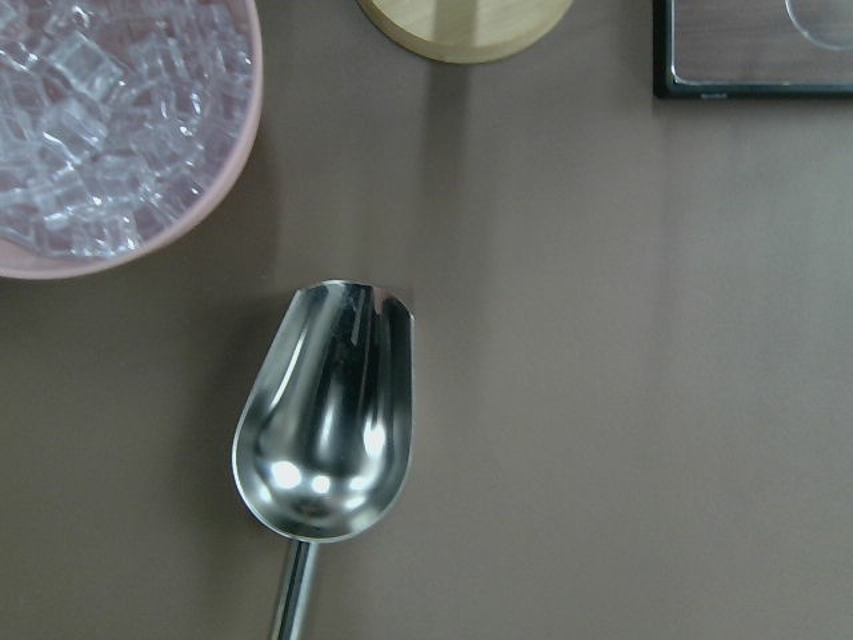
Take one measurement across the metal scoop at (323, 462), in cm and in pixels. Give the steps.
Real size ≈ 9.5 cm
Endpoints: (237, 430), (398, 490)
Apparent size = sqrt((398 - 237)^2 + (490 - 430)^2) = 172 px
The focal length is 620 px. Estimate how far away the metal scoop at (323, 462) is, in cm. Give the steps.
Distance = focal length * real size / apparent size = 620 * 9.5 / 172 = 34.2 cm
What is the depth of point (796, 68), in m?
0.379
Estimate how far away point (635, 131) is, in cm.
38.1
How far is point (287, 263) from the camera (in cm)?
37.4
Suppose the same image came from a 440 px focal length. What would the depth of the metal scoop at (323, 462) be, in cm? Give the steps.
Distance = focal length * real size / apparent size = 440 * 9.5 / 172 = 24.3 cm
